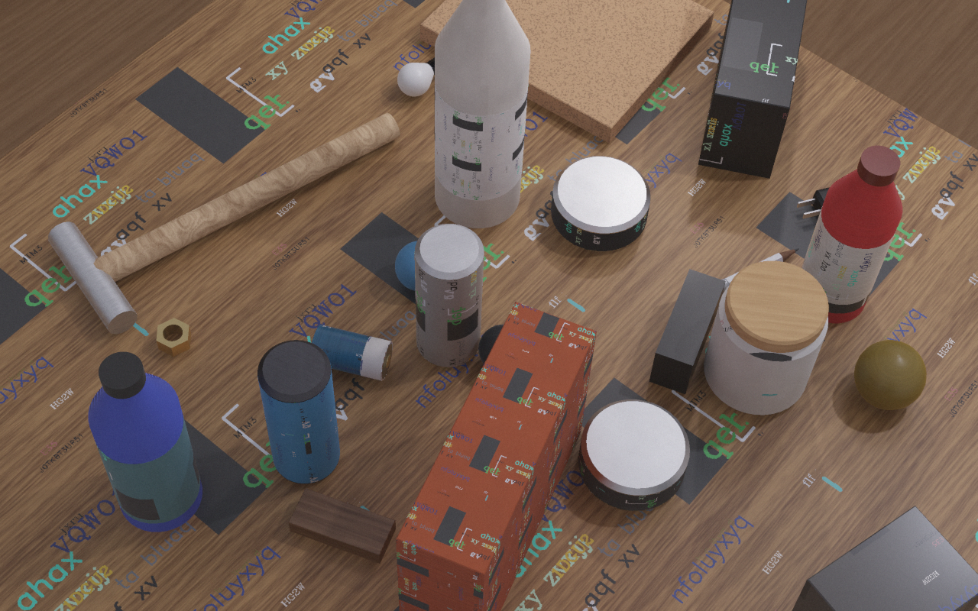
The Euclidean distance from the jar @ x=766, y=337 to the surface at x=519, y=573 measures 259 millimeters.
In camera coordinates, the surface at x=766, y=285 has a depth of 1201 millimeters.
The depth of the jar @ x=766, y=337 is 1174 millimeters.
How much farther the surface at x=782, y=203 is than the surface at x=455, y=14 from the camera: 190 millimeters.
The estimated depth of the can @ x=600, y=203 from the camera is 1333 millimeters.
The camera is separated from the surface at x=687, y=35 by 1464 millimeters.
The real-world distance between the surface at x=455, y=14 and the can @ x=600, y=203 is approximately 230 millimeters.
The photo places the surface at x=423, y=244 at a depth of 1181 millimeters.
